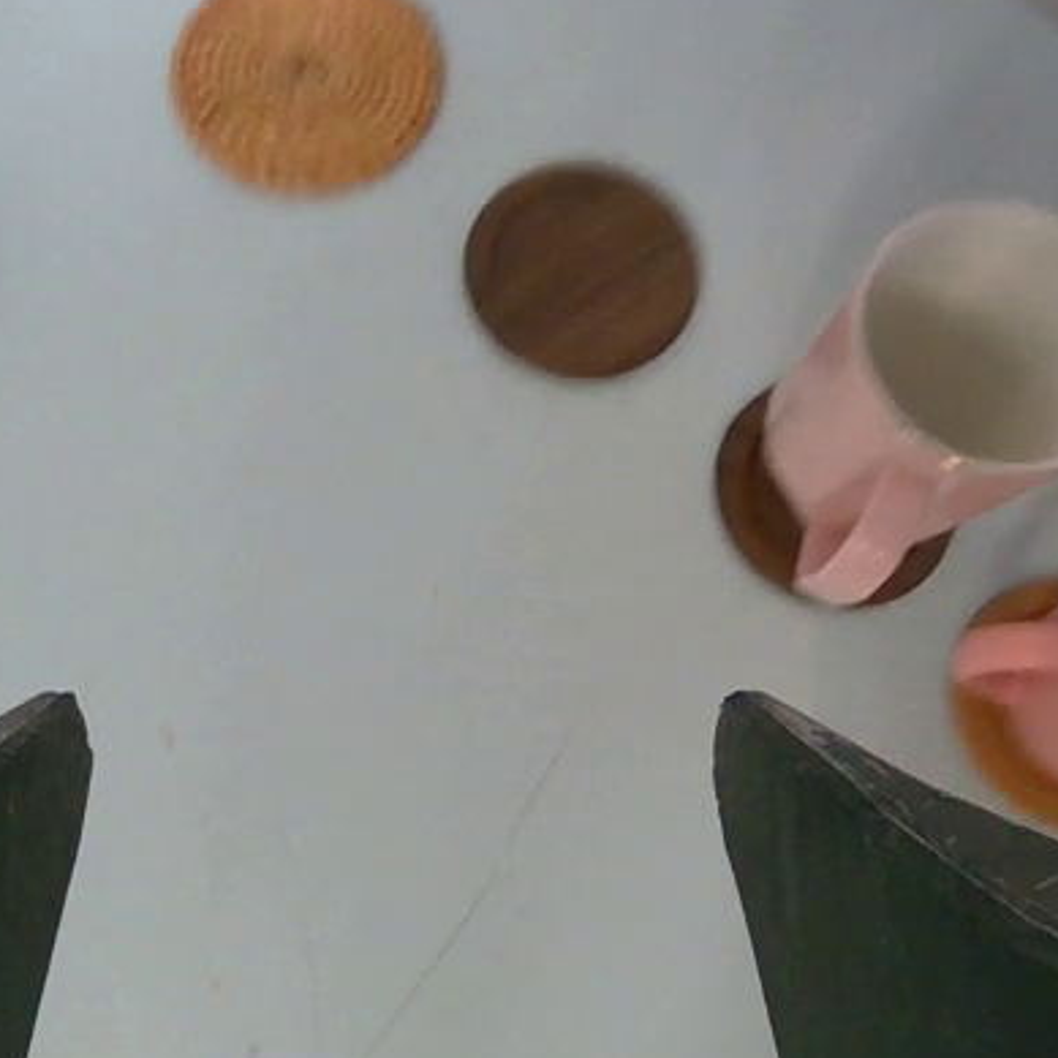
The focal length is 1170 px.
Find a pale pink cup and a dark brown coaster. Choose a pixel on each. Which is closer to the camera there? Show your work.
Pale pink cup: at (958, 390), depth ≈ 37.6 cm
Dark brown coaster: at (583, 259), depth ≈ 44.9 cm
Depths: 37.6 < 44.9
Answer: pale pink cup
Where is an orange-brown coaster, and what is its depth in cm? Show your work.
Position in the image: (311, 50)
Edges: (172, 77), (441, 77)
Size in pixels = 441 − 172 = 269 px
Physical size ≈ 10.8 cm
Distance from the camera = focal length × physical size ÷ size in pixels = 1170 × 10.8 ÷ 269 = 47.0 cm
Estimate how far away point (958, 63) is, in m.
0.482
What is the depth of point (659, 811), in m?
0.406
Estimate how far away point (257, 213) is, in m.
0.456
